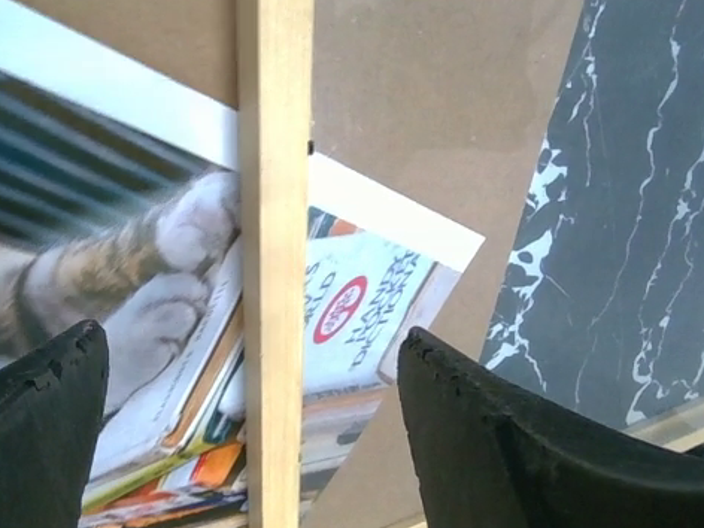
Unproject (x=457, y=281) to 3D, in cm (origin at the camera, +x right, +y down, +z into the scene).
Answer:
(4.0, 0.7, 26.3)

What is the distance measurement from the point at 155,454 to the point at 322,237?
98 mm

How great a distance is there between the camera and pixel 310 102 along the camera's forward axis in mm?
193

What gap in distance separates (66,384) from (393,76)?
139mm

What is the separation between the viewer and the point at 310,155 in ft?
0.662

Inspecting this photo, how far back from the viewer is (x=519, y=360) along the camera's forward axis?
313 mm

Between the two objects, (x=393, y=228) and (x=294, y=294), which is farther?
(x=393, y=228)

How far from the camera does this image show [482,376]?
114mm

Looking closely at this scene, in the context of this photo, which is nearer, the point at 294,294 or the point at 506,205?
the point at 294,294

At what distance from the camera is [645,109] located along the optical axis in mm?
277

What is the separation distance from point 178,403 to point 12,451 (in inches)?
5.34

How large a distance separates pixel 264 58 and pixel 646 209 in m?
0.209

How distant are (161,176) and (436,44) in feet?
0.316

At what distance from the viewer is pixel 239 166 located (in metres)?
0.190

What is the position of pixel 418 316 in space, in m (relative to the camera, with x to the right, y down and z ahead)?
(0.025, 0.021, 0.261)

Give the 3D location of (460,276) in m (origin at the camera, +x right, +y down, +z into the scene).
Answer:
(0.041, 0.005, 0.262)

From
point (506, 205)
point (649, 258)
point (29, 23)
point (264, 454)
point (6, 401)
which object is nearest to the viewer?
point (6, 401)

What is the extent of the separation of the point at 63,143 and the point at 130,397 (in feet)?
0.294

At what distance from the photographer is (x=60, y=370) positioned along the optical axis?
107 millimetres

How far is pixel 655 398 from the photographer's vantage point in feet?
1.304

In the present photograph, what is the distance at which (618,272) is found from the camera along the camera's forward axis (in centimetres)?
32.0

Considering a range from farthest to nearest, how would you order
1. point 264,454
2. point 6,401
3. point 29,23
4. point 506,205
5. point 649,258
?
point 649,258 > point 506,205 > point 264,454 > point 29,23 > point 6,401
